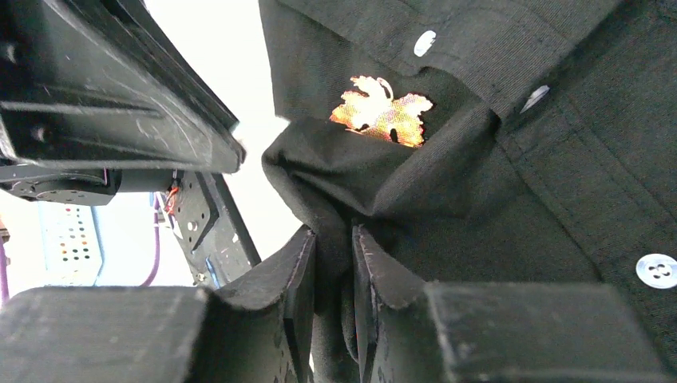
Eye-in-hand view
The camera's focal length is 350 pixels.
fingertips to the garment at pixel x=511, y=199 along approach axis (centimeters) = 0.8
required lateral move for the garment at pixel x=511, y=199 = right
